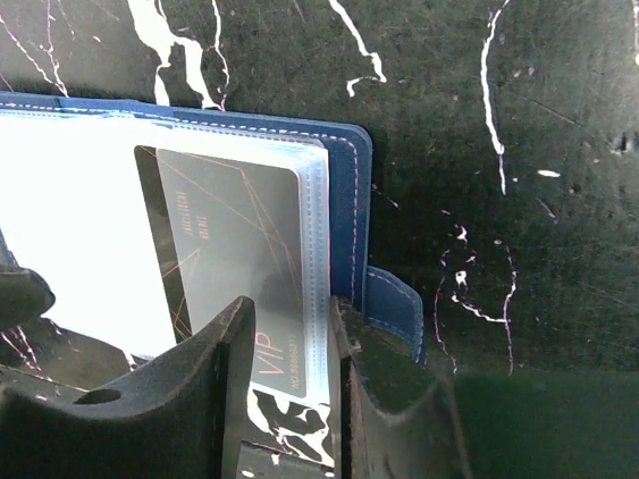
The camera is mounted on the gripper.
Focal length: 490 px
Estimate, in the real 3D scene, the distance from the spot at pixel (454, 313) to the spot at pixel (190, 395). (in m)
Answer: 0.086m
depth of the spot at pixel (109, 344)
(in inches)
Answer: 8.9in
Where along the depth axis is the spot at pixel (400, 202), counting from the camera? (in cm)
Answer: 13.0cm
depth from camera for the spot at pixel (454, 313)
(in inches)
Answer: 5.6in
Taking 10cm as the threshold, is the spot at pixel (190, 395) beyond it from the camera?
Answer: no
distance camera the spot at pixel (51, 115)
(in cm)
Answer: 15.3cm
